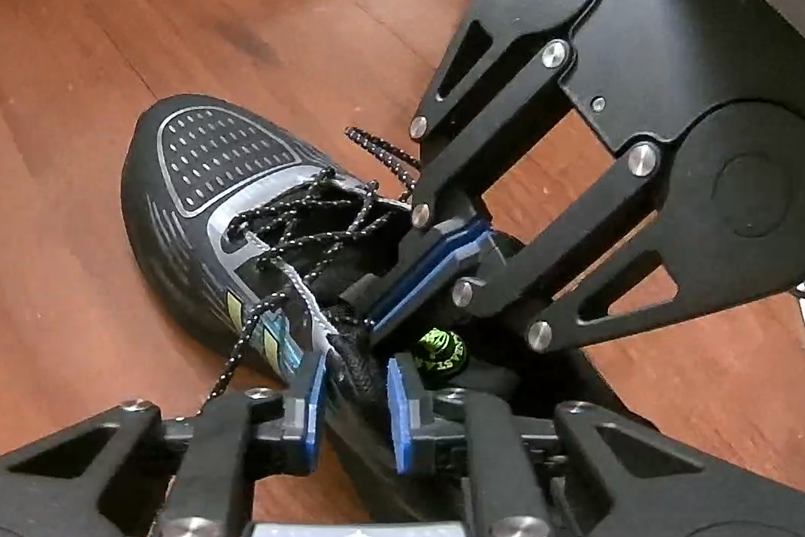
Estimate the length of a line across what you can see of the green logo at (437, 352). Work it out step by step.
Actual size ≈ 1.6 cm
Opposite edges: (422, 335), (457, 374)
Size in pixels = √((457 − 422)² + (374 − 335)²) = 52 px
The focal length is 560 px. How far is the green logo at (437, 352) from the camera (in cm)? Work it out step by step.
Distance = focal length × actual size ÷ size in pixels = 560 × 1.6 ÷ 52 = 17.2 cm
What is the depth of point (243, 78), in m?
0.343
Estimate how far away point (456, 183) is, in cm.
17.2
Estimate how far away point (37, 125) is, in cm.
28.9
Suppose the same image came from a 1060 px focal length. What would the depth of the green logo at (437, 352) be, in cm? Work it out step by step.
Distance = focal length × actual size ÷ size in pixels = 1060 × 1.6 ÷ 52 = 32.6 cm
